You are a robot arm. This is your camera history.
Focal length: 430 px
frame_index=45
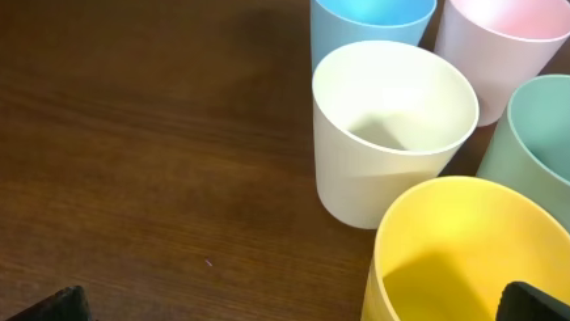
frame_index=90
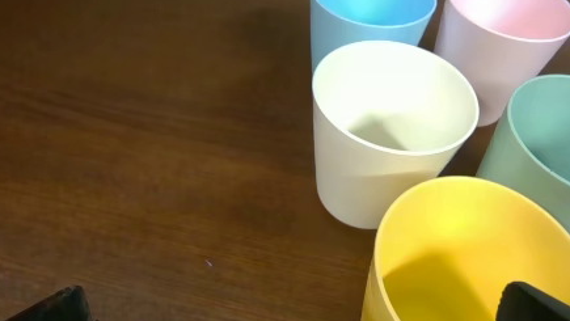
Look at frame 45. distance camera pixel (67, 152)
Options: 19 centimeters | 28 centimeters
28 centimeters
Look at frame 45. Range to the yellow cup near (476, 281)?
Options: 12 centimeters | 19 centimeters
19 centimeters
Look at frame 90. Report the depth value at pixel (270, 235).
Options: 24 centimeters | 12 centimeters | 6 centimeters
24 centimeters
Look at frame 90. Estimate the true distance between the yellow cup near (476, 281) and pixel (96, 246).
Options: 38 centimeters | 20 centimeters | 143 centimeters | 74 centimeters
20 centimeters
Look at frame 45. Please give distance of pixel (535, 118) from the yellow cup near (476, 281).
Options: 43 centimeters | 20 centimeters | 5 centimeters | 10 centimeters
10 centimeters
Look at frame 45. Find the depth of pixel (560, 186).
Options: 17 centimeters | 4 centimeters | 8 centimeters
17 centimeters
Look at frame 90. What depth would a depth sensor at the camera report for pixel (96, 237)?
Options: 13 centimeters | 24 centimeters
24 centimeters
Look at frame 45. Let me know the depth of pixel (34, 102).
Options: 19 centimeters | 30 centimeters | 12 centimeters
30 centimeters
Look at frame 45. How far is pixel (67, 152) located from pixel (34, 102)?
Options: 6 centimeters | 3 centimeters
6 centimeters
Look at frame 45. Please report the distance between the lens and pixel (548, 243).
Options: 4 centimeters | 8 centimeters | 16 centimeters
16 centimeters
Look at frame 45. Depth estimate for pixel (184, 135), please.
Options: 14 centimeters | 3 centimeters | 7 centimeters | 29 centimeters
29 centimeters
